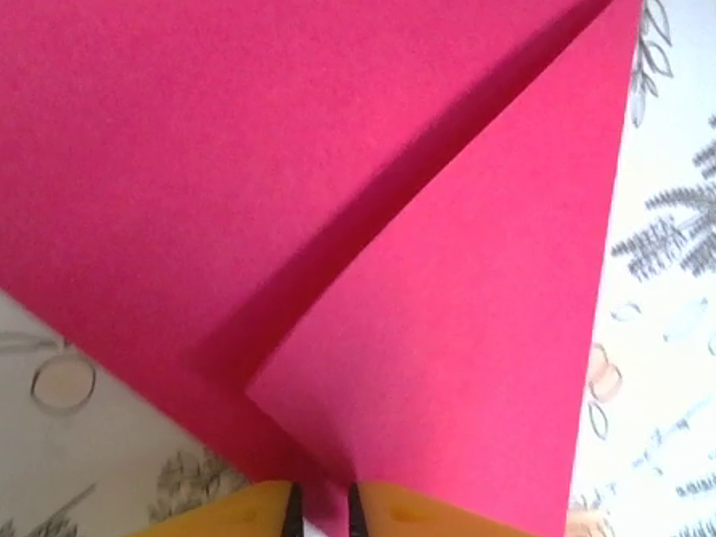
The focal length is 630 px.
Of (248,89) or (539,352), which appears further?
(539,352)

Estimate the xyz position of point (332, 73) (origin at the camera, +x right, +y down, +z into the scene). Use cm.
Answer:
(-0.4, -2.7, 8.6)

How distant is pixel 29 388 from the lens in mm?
80

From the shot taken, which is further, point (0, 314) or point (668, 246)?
point (668, 246)

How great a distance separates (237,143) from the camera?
0.273 ft

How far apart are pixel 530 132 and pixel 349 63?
0.101 feet

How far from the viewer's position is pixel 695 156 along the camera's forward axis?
115 millimetres

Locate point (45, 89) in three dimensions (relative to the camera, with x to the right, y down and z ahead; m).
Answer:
(-0.038, -0.022, 0.073)

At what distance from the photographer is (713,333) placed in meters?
0.126

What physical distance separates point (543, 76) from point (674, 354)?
0.202 feet

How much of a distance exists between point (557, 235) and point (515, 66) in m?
0.028

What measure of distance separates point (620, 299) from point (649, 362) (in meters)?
0.016

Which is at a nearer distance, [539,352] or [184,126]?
[184,126]

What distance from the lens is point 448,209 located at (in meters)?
0.095

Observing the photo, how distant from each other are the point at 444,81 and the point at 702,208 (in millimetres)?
58

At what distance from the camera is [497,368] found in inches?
4.13

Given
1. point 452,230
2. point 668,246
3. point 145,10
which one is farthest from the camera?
point 668,246

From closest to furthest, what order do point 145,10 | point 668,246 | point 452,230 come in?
point 145,10 → point 452,230 → point 668,246

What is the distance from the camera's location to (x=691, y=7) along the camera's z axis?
0.352 feet

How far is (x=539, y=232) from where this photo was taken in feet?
0.338

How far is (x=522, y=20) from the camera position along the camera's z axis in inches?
3.74

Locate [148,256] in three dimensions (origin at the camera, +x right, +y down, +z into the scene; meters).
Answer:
(-0.028, -0.002, 0.082)
